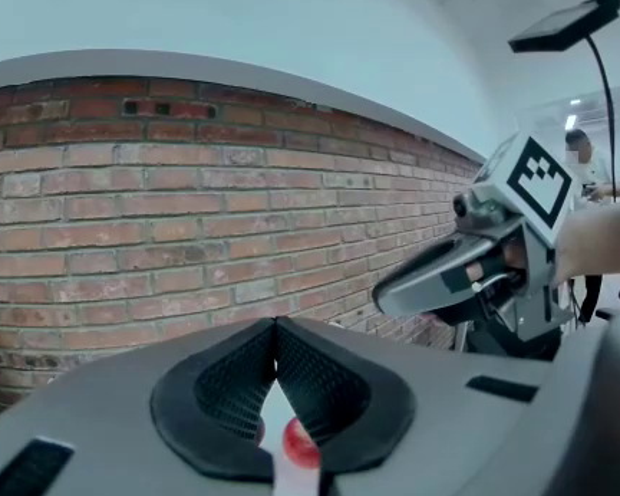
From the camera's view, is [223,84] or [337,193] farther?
[337,193]

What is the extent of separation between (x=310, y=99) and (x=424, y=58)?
84.2 cm

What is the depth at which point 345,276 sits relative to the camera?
735 millimetres

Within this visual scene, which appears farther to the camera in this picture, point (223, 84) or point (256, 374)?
point (223, 84)

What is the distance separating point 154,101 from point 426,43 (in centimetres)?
143.1

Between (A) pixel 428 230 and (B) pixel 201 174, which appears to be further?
(A) pixel 428 230

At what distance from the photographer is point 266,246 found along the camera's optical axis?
55.9 cm

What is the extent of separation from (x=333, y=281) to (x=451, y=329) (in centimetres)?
131.0

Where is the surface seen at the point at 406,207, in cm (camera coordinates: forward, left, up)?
(93.1, -43.3, 17.0)

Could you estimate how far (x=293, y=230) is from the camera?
0.603 meters

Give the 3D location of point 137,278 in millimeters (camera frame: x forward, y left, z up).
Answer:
(386, 373, -78)

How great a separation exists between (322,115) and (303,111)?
2.90 inches

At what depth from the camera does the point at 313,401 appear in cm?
8.5

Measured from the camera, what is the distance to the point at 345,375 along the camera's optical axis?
73 millimetres

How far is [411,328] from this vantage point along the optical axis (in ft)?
3.463

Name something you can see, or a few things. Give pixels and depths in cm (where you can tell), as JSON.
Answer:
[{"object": "apple", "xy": [299, 440]}, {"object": "brick wall", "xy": [105, 214], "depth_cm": 33.2}]

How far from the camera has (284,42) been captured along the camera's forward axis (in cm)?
38.0

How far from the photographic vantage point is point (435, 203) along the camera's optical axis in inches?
43.73
